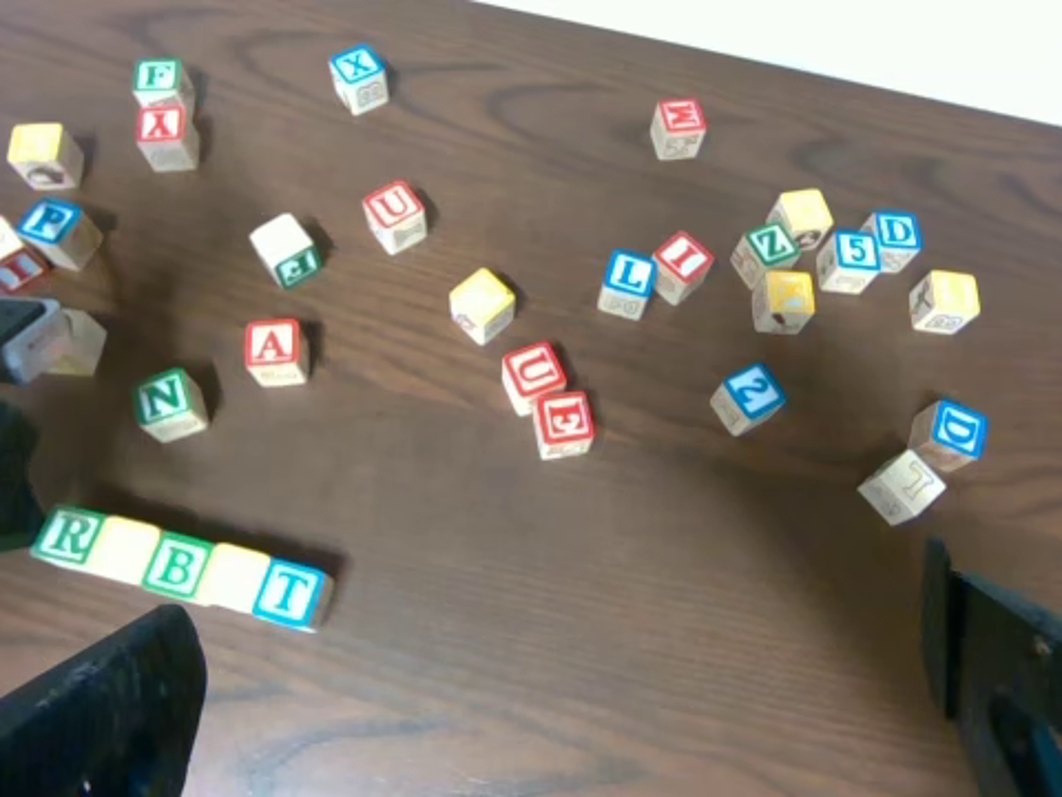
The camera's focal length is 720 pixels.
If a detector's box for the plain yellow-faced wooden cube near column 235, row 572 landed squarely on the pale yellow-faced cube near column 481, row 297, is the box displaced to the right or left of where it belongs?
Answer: Right
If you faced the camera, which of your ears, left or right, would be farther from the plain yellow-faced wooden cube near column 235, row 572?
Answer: Left
